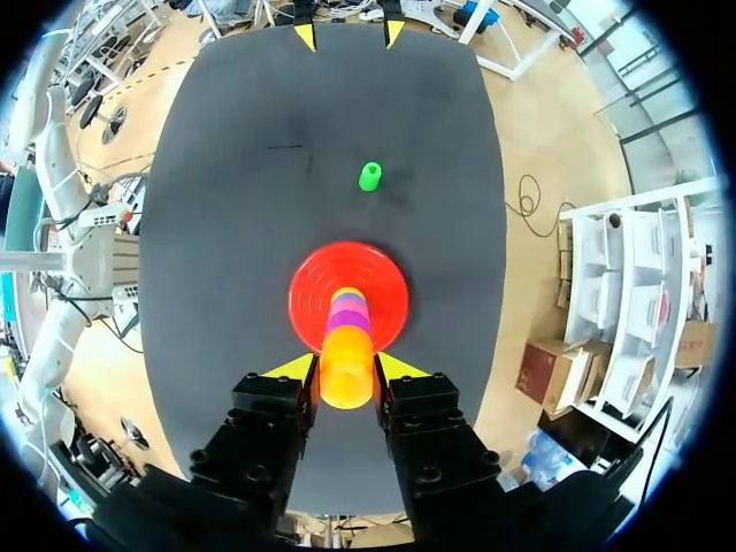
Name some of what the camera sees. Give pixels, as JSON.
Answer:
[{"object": "orange cylinder", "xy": [346, 360]}]

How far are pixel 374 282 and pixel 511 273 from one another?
46.59 inches

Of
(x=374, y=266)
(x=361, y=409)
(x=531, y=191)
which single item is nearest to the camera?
(x=374, y=266)

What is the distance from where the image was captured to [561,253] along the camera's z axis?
115.5 cm

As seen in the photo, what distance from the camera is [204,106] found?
33.6 centimetres

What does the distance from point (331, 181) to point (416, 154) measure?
14.3 centimetres

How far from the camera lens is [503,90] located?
1.117 metres

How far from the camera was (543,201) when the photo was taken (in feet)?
3.767

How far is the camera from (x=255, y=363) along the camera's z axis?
35.4cm

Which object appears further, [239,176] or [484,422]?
[484,422]

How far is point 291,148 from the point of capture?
0.346 metres

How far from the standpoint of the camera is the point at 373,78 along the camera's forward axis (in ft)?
1.124

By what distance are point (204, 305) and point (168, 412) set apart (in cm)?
31.6

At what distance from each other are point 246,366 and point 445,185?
17.24 inches

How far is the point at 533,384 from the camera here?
1.031 metres

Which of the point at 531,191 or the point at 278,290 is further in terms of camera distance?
the point at 531,191

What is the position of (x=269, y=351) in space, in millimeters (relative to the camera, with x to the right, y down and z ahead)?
(-135, 130, 354)

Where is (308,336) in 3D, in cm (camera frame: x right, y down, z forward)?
(-6.5, 9.5, 33.1)
